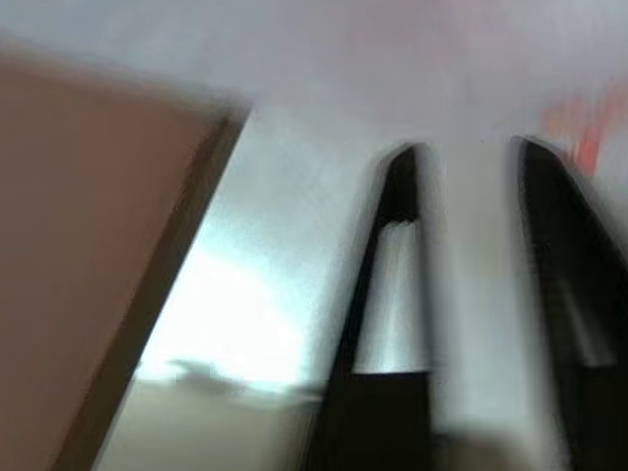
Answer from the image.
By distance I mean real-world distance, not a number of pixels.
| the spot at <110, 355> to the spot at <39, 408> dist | 46 mm. |
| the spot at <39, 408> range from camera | 374 mm. |
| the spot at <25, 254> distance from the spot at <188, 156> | 124 mm. |
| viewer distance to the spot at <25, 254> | 364 mm. |
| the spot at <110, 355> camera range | 408 mm. |
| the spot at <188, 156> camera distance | 454 mm. |
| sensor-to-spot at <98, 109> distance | 397 mm. |
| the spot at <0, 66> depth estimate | 351 mm. |
